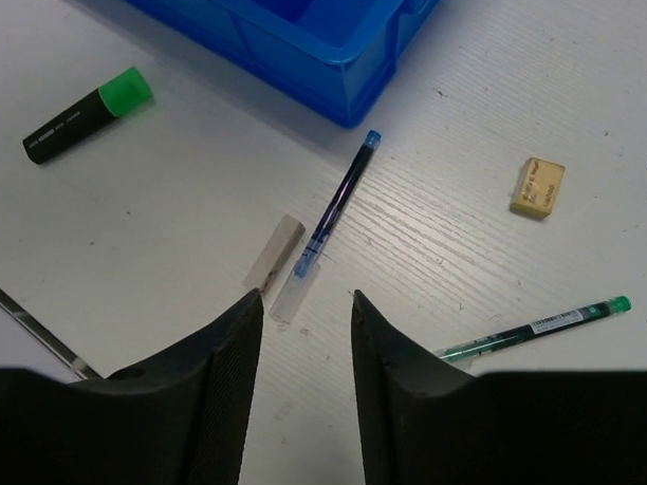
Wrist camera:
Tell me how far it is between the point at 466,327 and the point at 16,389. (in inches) About 9.9 in.
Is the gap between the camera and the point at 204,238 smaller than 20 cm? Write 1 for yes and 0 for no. 0
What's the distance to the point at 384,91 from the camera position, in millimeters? About 294 mm.
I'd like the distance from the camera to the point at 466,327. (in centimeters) About 25.5 cm.
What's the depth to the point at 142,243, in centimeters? About 29.7 cm.
